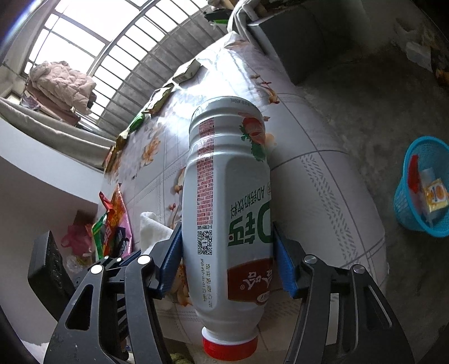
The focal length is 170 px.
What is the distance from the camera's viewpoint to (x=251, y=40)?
362 mm

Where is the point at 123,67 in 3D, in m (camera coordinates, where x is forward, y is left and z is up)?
(1.343, 1.193, 1.308)

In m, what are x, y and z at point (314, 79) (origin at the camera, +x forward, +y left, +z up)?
(0.721, -0.457, 0.561)

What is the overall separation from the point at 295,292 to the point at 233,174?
0.231 feet

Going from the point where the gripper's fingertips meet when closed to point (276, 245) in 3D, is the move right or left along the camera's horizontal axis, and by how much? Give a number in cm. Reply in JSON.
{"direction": "right", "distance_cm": 2.8}

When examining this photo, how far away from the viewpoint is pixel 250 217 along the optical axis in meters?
0.095

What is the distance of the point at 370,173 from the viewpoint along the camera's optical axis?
1.528 ft

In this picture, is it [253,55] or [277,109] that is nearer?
[277,109]

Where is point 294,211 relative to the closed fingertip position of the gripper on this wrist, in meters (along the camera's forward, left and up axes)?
(0.002, -0.051, 0.014)

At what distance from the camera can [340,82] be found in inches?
24.78

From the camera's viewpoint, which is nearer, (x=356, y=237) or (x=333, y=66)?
(x=356, y=237)

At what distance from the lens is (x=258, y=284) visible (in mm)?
87

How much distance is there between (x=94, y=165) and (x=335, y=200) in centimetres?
149.5

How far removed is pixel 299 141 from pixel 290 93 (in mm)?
101

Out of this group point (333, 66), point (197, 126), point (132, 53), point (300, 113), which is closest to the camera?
point (197, 126)

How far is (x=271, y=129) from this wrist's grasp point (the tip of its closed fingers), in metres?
0.115

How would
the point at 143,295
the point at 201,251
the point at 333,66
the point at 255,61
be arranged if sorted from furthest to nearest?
the point at 333,66
the point at 255,61
the point at 201,251
the point at 143,295

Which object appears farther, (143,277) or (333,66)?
(333,66)

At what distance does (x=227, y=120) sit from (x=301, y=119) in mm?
106

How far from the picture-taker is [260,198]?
0.100 m

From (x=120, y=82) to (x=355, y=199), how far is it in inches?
89.44

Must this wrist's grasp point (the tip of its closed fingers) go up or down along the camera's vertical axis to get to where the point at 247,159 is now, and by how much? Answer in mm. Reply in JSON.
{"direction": "up", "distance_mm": 50}

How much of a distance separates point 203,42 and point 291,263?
2175 millimetres

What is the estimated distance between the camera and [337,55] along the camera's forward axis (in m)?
0.648

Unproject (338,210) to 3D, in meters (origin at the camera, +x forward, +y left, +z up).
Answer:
(0.113, -0.085, -0.022)

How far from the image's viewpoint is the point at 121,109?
175.0 centimetres

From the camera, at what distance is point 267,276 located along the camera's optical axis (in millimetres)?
91
